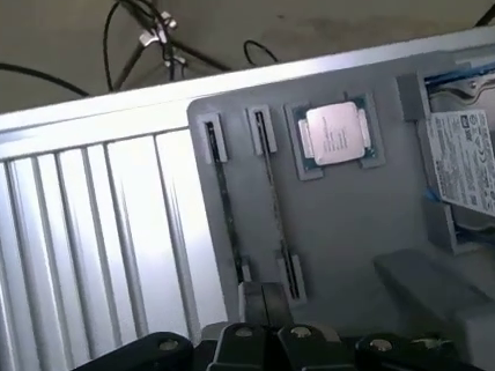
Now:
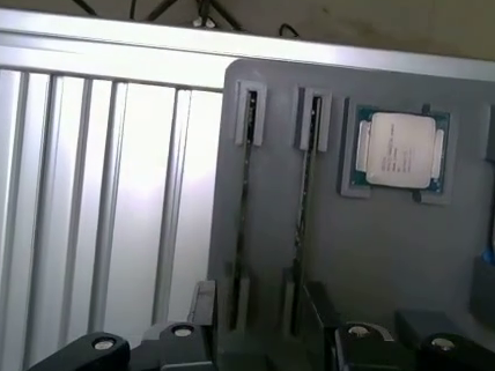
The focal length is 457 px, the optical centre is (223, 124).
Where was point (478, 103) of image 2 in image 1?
[386, 79]
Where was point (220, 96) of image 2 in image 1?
[188, 132]
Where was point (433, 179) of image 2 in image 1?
[366, 148]
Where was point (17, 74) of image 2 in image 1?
[28, 160]
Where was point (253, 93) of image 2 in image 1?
[209, 123]
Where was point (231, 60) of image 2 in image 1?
[189, 102]
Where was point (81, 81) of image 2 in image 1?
[78, 151]
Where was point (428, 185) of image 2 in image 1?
[364, 153]
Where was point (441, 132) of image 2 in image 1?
[361, 110]
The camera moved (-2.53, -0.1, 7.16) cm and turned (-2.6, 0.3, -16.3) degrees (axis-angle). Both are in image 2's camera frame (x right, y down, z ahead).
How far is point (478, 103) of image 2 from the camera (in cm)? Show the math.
Same point in image 1: (386, 79)
Lens distortion: small
With the camera's turn undone = (386, 79) rotated by (2.6, -0.3, 16.3) degrees = (393, 106)
Shift in x = 393 − 478 = -85 px
Pixels from centre = 393 − 223 = 170 px
Depth = (focal length × move right − pixels from centre × move ahead) / shift = (457 × (-2.53) − 170 × 7.16) / (-85) = (-1156.21 − 1217.2) / (-85) = -2373.41 / (-85) = 27.9 cm
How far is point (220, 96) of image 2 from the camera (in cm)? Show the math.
Same point in image 1: (188, 132)
Lens distortion: small
With the camera's turn undone = (188, 132) rotated by (2.6, -0.3, 16.3) degrees = (188, 101)
Shift in x = 188 − 220 = -32 px
Pixels from centre = 188 − 223 = -35 px
Depth = (focal length × move right − pixels from centre × move ahead) / shift = (457 × (-2.53) − (-35) × 7.16) / (-32) = (-1156.21 − (-250.6)) / (-32) = -905.61 / (-32) = 28.3 cm
